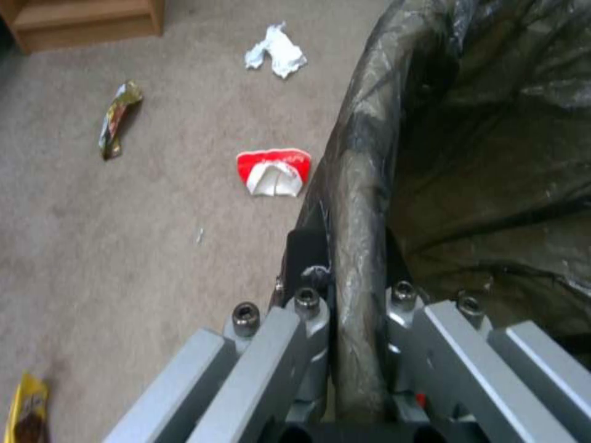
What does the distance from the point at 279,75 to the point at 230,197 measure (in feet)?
1.124

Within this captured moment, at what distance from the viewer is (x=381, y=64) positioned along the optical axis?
0.118 metres

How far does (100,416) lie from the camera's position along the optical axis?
1.427 ft

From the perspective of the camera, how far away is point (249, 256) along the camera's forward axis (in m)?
0.559

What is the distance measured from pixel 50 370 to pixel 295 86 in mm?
673

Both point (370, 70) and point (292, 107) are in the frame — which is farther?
point (292, 107)

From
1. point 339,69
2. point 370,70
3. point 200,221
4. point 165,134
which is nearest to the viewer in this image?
point 370,70

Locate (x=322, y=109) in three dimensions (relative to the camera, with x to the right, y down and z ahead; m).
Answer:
(0.066, -0.222, 0.759)

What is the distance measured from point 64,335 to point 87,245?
13.4 centimetres

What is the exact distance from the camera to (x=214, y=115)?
2.452 feet

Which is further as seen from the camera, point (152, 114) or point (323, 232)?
point (152, 114)

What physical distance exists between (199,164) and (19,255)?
34.6 cm

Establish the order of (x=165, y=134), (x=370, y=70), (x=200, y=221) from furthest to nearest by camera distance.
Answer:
(x=165, y=134)
(x=200, y=221)
(x=370, y=70)

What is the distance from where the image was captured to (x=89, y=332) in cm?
49.1

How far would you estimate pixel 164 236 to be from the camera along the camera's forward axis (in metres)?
0.581

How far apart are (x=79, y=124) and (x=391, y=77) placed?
84.8cm

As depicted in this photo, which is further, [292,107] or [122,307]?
[292,107]

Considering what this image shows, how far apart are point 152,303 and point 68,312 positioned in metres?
0.139

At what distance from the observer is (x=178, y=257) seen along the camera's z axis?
560 mm

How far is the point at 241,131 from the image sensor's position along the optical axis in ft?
2.364

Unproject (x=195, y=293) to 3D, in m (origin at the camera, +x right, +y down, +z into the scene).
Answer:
(-0.173, 0.086, 0.525)

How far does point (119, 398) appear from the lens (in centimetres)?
44.7

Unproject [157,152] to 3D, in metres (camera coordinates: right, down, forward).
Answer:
(-0.314, -0.129, 0.688)
